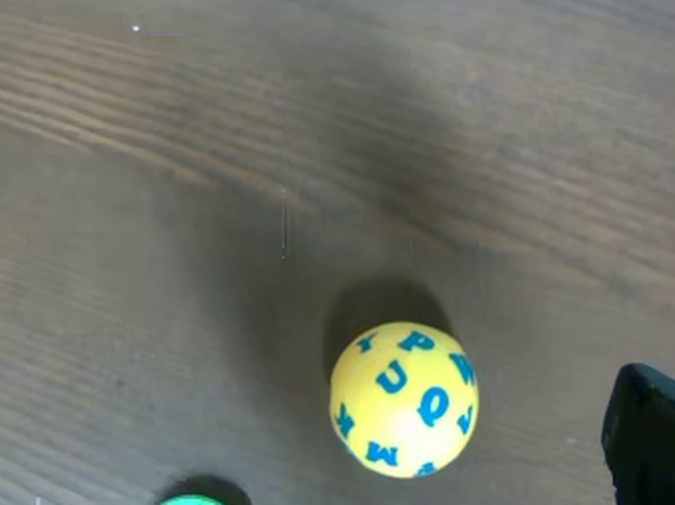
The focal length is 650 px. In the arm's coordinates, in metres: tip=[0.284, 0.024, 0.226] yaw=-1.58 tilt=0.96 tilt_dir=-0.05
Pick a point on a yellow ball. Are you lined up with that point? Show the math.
Yellow ball: pixel (405, 385)
Where the gripper would land if it went straight down: (259, 484)
Error right in the picture ≈ 0.058 m
Error up in the picture ≈ 0.034 m
Picture right, in the arm's axes = (cos(yaw), sin(yaw)) = (cos(-1.58), sin(-1.58)) = (-0.009, -1.000)
Picture up, in the arm's axes = (-sin(yaw), cos(yaw)) = (1.000, -0.009)
Move = error right · picture right + error up · picture up = 0.058 · (-0.009, -1.000) + 0.034 · (1.000, -0.009) = (0.033, -0.058) m
New position = tip + move = (0.284, 0.024) + (0.033, -0.058) = (0.317, -0.034) m
Distance to move = √(0.033² + (-0.058)²) = 0.067 m
Lined up (within 0.02 m)? 0.067 ≥ 0.02, so no
